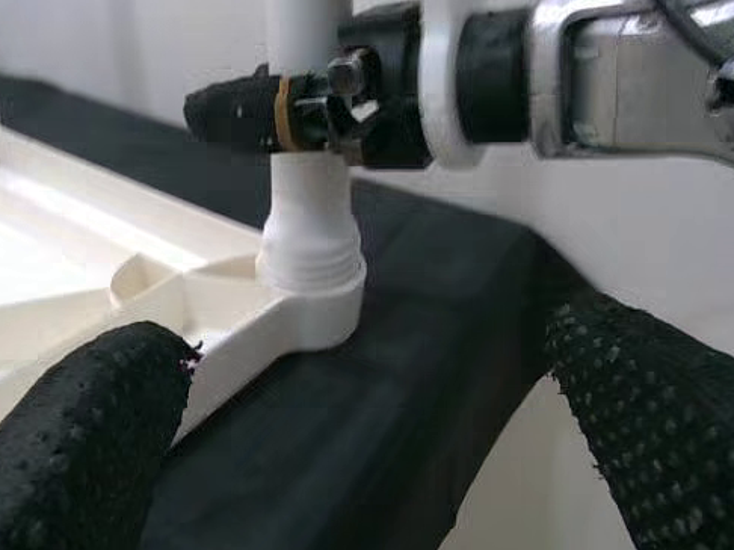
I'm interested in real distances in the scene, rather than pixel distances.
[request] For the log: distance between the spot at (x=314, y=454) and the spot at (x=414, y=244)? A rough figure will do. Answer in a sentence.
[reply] My estimate is 23 cm.
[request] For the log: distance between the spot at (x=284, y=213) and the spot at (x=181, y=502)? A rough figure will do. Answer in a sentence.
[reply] My estimate is 16 cm.
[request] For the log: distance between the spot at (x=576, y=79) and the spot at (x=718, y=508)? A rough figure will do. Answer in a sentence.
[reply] My estimate is 20 cm.
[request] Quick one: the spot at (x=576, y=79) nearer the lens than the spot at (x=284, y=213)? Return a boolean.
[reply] true
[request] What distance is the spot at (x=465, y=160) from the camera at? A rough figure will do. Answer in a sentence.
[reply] I'd say 27 cm.
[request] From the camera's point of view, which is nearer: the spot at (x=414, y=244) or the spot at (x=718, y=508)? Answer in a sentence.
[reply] That would be the spot at (x=718, y=508).
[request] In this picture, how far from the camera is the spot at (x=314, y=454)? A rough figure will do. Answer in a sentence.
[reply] It's roughly 30 cm from the lens.
